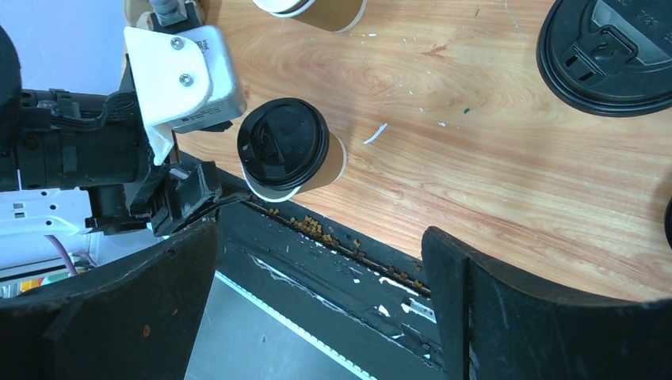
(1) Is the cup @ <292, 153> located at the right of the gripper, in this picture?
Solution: No.
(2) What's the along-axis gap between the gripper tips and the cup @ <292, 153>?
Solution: 13.8 centimeters.
